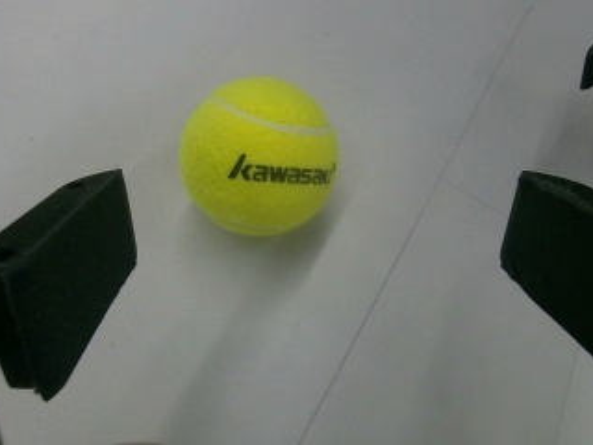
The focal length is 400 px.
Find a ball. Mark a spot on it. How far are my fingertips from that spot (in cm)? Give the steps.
Where the fingertips would meet: at (310, 205), depth ≈ 10.8 cm
Ball: at (260, 156), depth ≈ 14.3 cm
Ahead = object depth - fingertip depth = 14.3 - 10.8 = 3.5 cm
Right of the fingertips ≈ -1.6 cm
Down from the fingertips ≈ -1.9 cm
Straight-line distance = √(ahead² + right² + down²) = √(3.5² + (-1.6)² + (-1.9)²) = 4.3 cm
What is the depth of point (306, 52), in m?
0.254
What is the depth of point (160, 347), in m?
0.168
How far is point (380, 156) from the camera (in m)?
0.226
